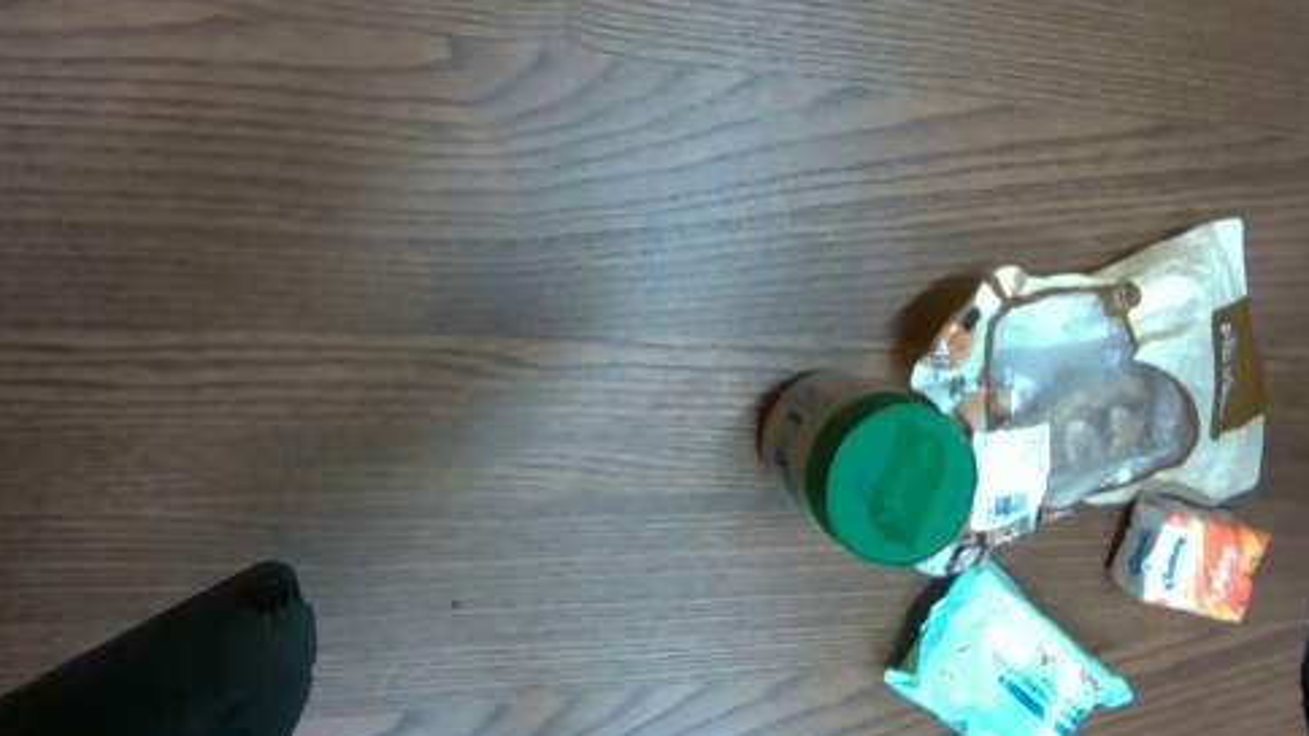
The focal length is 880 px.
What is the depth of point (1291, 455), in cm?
50.9
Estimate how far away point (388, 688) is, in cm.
37.0
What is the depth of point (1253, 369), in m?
0.481
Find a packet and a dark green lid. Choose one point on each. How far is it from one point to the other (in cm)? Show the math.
Packet: pixel (1010, 683), depth: about 43.6 cm
Dark green lid: pixel (896, 464), depth: about 33.9 cm
Offset across the image: about 14.6 cm
Depth offset = 43.6 - 33.9 = 9.7 cm
Straight-line distance = sqrt(offset across the image^2 + depth offset^2) = sqrt(14.6^2 + 9.7^2) = 17.5 cm
